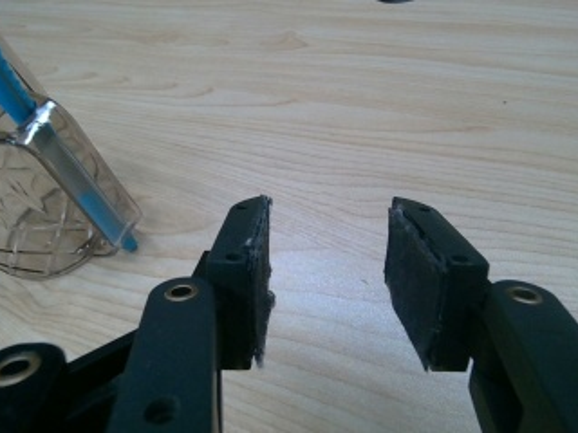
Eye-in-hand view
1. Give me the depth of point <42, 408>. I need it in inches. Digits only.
2.0
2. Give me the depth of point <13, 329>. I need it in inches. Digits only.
7.4
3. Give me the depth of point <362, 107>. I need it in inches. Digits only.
9.2
